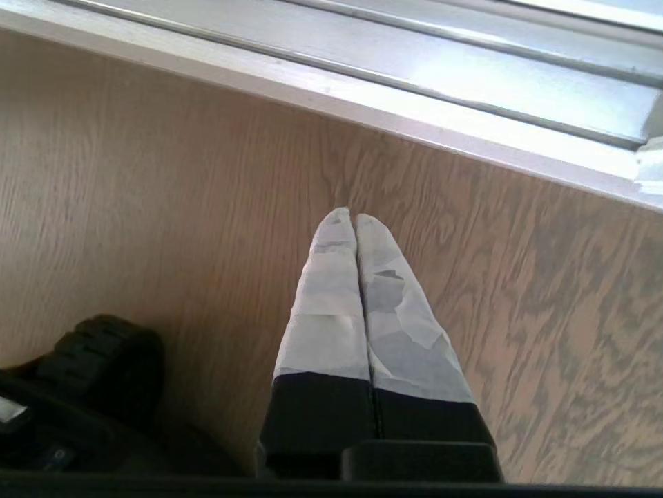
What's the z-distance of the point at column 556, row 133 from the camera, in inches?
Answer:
The depth is 12.2 inches.
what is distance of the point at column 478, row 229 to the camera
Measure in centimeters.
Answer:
I'd estimate 39.7 centimeters.
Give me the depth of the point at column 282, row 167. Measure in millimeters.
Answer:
419 millimeters from the camera.
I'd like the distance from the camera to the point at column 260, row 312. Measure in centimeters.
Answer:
It's roughly 44.8 centimeters from the lens.
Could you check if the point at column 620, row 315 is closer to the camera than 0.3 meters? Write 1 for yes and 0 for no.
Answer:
0
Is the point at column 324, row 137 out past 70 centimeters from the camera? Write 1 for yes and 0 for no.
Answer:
0
